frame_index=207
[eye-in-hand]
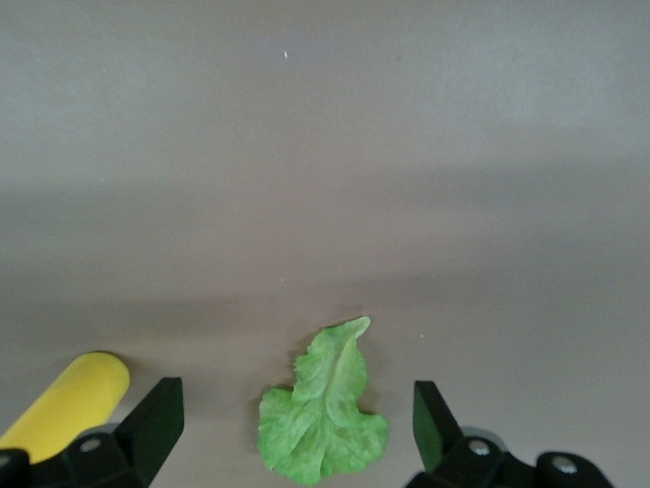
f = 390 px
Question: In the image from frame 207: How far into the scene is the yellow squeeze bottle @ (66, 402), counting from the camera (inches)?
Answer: Around 10.4 inches

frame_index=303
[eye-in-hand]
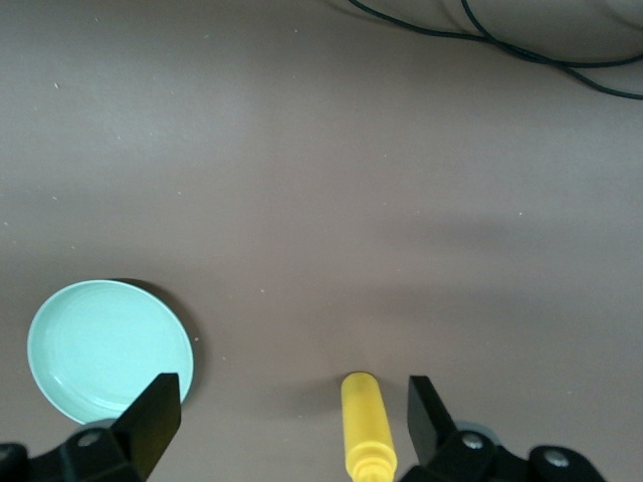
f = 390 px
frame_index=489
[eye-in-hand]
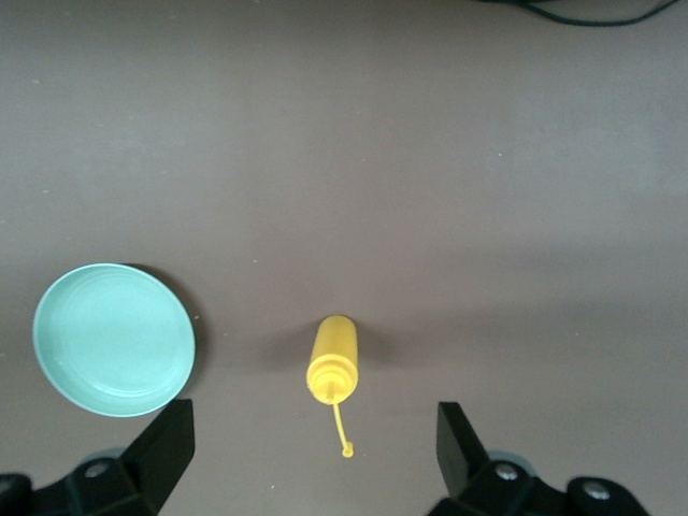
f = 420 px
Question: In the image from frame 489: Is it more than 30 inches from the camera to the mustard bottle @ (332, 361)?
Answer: No

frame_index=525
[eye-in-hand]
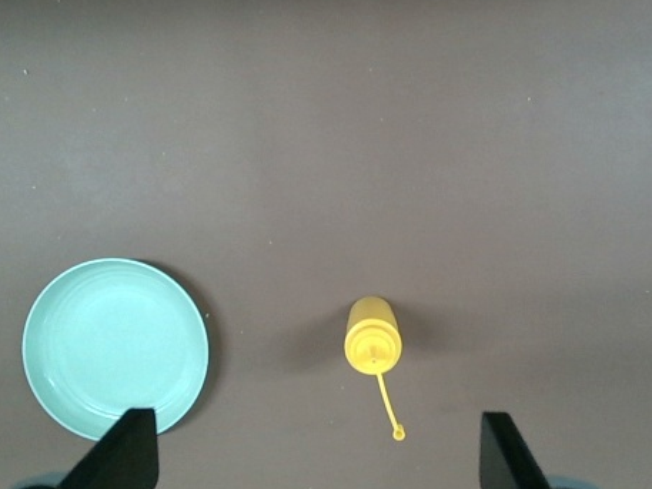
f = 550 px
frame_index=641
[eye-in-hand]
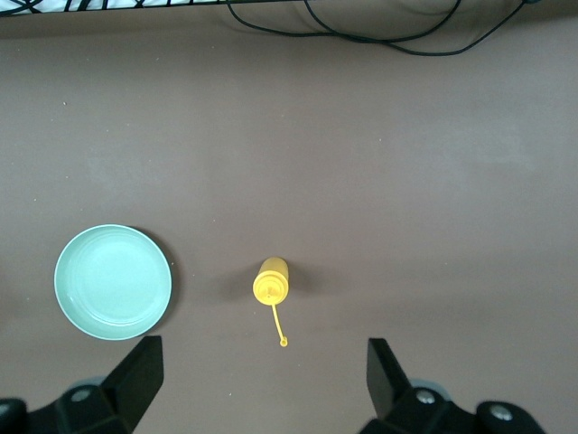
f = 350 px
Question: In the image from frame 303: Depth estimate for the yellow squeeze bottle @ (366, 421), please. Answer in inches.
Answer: Around 15.6 inches

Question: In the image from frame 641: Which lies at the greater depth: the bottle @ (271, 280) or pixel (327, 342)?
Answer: Pixel (327, 342)

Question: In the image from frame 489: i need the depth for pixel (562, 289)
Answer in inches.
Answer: Around 20.1 inches

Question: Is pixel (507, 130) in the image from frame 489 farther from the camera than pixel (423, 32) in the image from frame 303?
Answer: Yes

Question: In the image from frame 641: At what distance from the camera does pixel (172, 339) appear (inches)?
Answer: Around 24.3 inches

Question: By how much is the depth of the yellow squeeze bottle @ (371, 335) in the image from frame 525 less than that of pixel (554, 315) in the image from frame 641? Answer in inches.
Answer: 6.4 inches

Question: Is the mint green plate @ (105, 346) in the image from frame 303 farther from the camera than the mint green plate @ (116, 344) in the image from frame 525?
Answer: No

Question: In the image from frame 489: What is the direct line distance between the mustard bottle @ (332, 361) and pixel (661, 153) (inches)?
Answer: Around 17.7 inches

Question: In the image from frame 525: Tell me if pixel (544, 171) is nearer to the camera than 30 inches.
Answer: Yes

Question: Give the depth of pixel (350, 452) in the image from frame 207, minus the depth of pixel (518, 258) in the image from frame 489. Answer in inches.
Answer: -5.7 inches

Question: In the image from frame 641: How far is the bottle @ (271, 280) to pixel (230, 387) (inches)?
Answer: Around 11.2 inches

